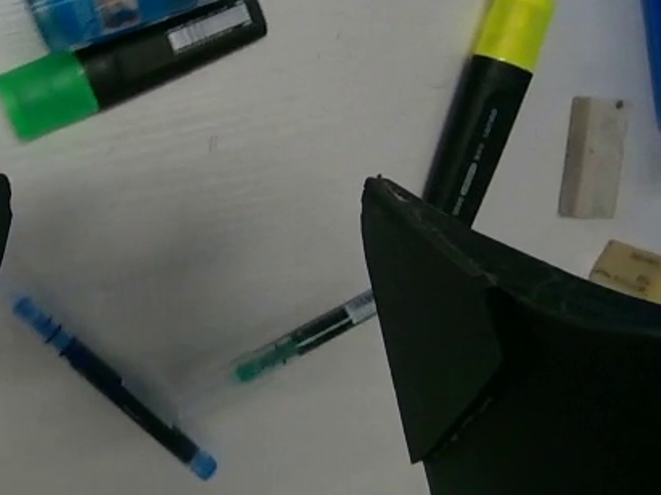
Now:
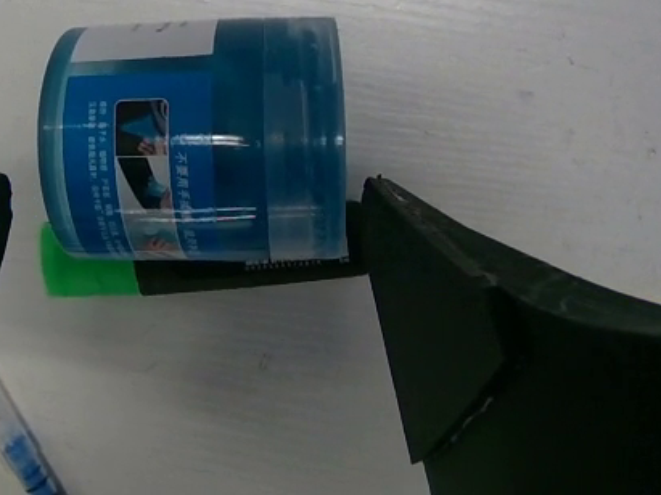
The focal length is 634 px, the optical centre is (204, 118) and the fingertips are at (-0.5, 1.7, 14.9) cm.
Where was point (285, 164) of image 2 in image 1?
out of view
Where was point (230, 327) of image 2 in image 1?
[177, 124]
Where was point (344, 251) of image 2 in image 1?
out of view
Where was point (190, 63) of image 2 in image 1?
out of view
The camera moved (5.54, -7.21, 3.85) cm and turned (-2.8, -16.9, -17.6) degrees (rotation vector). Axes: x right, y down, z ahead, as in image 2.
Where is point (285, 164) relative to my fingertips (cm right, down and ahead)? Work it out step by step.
In image 1: out of view, so can't triangulate
Depth: about 14.1 cm
Right of the camera = (x - centre x) * depth / focal length = (285 - 204) * 14.1 / 634 = 1.8 cm
Down from the camera = (y - centre y) * depth / focal length = (164 - 118) * 14.1 / 634 = 1.0 cm
Offset = (right, down, depth) - fingertips = (1.8, 1.0, 14.1) - (-0.5, 1.7, 14.9) = (2.3, -0.7, -0.8) cm
Between the fingers? maybe
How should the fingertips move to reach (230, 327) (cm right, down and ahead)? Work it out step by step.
In image 1: (177, 124)
Lens distortion: small
Without the rotation = (177, 124) rotated by (2.8, 16.9, 17.6) degrees = (369, 114)
Shift in y = 114 - 327 = -213 px
Pixels from centre = 114 - 118 = -4 px
Depth = (focal length * move down - pixels from centre * move ahead) / shift = (634 * (-7.21) - (-4) * 3.85) / (-213) = (-4571.14 - (-15.4)) / (-213) = -4555.74 / (-213) = 21.4 cm
Right of the camera = (x - centre x) * depth / focal length = (230 - 204) * 21.4 / 634 = 0.9 cm
Down from the camera = (y - centre y) * depth / focal length = (327 - 118) * 21.4 / 634 = 7.1 cm
Offset = (right, down, depth) - fingertips = (0.9, 7.1, 21.4) - (-0.5, 1.7, 14.9) = (1.4, 5.4, 6.5) cm
Between the fingers? no
